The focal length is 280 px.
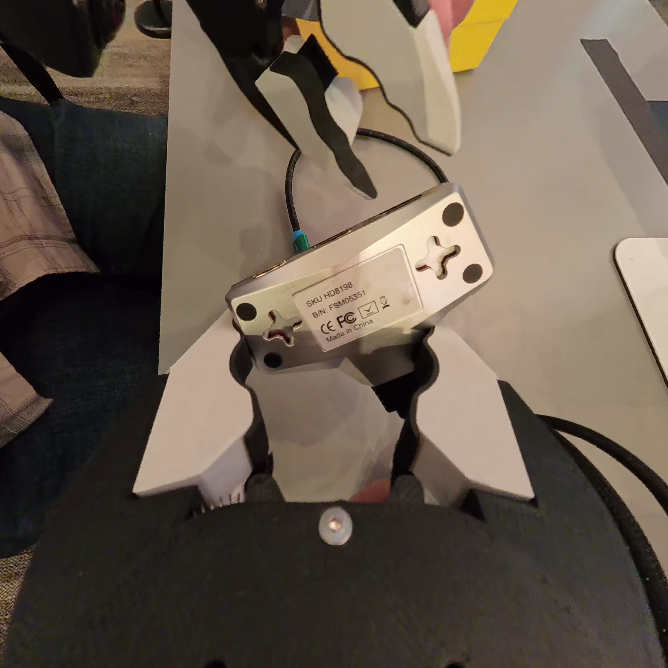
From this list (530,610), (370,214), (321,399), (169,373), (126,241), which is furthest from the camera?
(126,241)

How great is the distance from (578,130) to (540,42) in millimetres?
172

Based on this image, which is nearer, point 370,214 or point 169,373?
point 169,373

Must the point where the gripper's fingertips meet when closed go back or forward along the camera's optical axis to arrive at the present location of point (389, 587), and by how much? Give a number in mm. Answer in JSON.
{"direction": "back", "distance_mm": 110}

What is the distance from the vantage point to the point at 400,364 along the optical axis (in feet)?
0.380

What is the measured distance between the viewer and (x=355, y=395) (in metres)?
0.230

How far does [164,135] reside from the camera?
325mm

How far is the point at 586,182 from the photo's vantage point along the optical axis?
0.330 metres

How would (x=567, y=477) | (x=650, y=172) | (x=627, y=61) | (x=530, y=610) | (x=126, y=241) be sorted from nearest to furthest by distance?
1. (x=530, y=610)
2. (x=567, y=477)
3. (x=126, y=241)
4. (x=650, y=172)
5. (x=627, y=61)

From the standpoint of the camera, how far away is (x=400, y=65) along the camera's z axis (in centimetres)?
11.7

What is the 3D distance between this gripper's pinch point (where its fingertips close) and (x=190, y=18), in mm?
466

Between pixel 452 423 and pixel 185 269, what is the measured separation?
25.3 cm

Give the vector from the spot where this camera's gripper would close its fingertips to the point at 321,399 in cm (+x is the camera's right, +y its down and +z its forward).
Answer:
(-1.0, 6.8, 7.4)

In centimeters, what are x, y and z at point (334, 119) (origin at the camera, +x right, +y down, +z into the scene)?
(0.0, -13.1, 17.1)

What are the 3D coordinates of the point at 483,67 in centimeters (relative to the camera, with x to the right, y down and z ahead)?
(20.1, -35.9, 37.8)

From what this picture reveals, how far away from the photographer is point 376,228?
0.315ft

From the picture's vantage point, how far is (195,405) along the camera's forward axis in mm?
78

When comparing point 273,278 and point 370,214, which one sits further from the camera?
point 370,214

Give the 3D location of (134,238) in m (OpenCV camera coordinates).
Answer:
(-0.221, -0.106, 0.311)

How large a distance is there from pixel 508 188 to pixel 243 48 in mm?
300

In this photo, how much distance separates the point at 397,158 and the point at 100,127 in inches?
12.66

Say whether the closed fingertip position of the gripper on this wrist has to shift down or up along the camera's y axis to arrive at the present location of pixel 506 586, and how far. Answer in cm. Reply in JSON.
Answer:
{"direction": "down", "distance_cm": 5.3}

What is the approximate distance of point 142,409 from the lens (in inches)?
3.00

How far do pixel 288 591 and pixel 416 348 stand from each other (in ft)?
0.291

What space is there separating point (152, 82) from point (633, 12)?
162.2 cm

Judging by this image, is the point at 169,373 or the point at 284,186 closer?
the point at 169,373

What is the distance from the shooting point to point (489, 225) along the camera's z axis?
29.7cm
